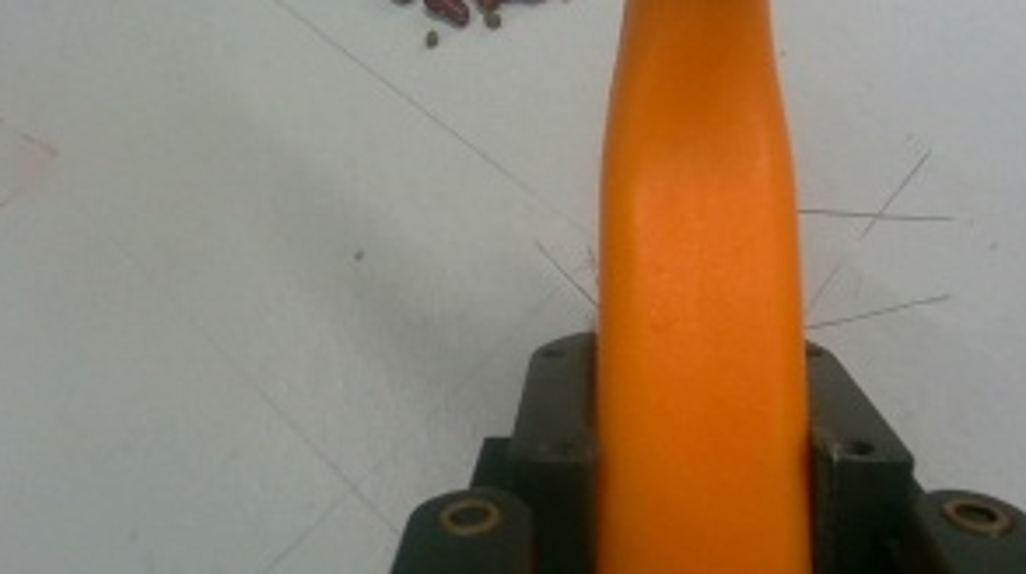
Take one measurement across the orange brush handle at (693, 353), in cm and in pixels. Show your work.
True size ≈ 2.2 cm
Endpoints: (600, 353), (803, 353)
Size in pixels = 803 - 600 = 203 px
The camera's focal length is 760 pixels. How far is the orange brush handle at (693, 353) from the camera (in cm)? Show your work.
Distance from the camera = focal length · true size / size in pixels = 760 · 2.2 / 203 = 8.2 cm
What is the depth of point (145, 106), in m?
0.241
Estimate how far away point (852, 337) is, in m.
0.201
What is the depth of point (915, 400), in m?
0.194
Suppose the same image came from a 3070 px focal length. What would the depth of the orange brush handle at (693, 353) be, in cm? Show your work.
Distance from the camera = focal length · true size / size in pixels = 3070 · 2.2 / 203 = 33.3 cm
